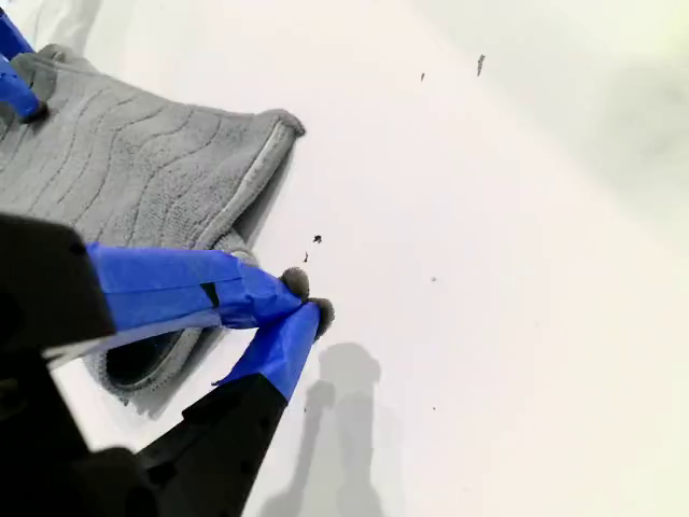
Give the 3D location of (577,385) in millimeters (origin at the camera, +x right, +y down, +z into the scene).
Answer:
(60, 34, 129)

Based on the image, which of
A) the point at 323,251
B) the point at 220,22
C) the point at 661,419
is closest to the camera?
the point at 661,419

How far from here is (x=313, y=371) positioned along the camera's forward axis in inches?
6.59

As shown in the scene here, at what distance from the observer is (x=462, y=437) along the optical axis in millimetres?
138

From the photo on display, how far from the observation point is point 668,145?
0.451 feet

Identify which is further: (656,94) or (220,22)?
(220,22)

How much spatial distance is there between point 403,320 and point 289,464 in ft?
0.198

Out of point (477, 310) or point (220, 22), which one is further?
point (220, 22)

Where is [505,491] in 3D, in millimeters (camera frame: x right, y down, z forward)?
(41, 61, 128)

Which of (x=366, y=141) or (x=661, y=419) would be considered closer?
(x=661, y=419)

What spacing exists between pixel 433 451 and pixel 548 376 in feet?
0.127

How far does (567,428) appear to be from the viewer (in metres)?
0.126

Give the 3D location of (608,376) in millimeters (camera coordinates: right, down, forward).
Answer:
(67, 31, 126)

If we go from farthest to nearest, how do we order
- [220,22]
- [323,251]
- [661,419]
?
[220,22]
[323,251]
[661,419]

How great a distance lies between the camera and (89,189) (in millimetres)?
244

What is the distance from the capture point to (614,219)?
5.44 inches

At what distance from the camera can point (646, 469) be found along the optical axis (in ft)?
0.381

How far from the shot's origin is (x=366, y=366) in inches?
6.25

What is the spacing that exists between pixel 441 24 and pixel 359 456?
0.160m

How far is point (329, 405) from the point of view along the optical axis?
0.525ft

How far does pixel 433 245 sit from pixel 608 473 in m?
0.080

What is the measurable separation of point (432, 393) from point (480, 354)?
0.061 ft
